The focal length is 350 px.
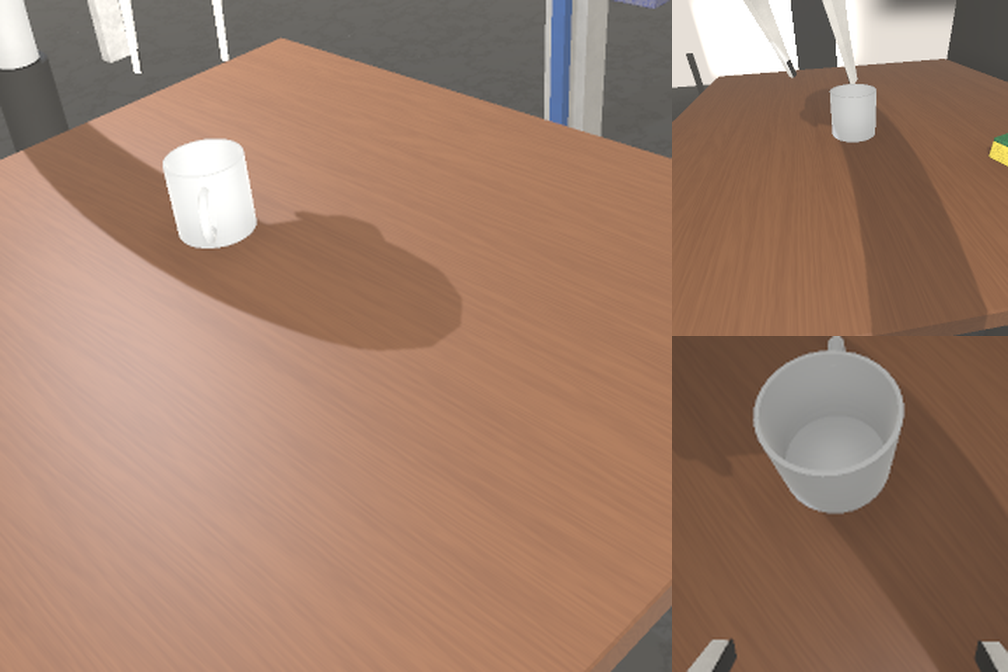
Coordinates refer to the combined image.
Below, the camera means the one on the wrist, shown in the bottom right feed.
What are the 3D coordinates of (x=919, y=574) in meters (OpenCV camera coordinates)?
(0.060, 0.051, 0.250)

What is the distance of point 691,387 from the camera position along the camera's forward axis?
30.5cm

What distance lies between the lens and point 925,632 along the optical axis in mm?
238

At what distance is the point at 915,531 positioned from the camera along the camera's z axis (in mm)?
258

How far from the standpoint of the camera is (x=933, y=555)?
25.3cm

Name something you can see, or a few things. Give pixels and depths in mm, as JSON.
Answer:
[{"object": "mug", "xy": [830, 428], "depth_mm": 279}]

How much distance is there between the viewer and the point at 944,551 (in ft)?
0.830

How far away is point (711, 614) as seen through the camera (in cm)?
24.9

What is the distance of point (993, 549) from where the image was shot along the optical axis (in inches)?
9.91

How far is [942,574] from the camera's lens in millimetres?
249

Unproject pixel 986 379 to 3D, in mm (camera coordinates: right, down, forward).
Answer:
(133, -122, 292)
